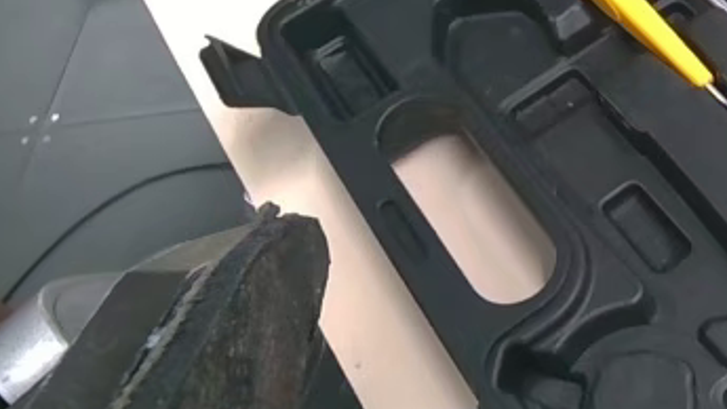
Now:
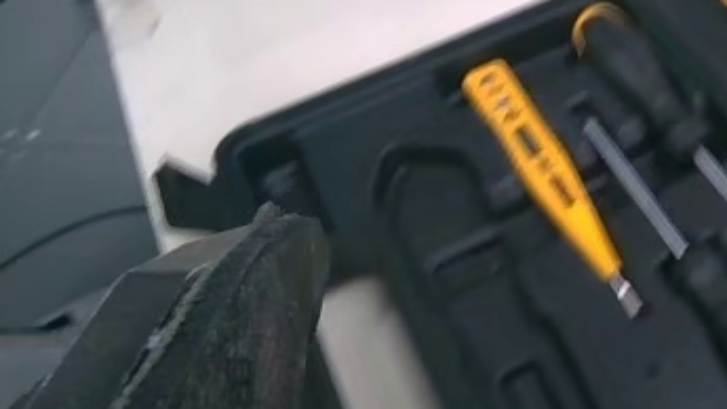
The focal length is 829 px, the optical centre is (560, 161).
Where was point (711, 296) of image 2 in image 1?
out of view
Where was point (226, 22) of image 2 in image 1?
out of view
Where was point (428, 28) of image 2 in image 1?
out of view
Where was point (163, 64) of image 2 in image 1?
out of view
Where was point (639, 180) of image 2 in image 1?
out of view
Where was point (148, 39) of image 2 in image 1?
out of view
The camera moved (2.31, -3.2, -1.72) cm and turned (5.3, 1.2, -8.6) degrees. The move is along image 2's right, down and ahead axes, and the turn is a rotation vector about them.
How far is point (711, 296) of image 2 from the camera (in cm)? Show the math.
Same point in image 1: out of view, so can't triangulate
Estimated depth ≈ 26.9 cm
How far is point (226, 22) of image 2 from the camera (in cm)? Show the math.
Same point in image 1: out of view, so can't triangulate
Estimated depth ≈ 40.4 cm
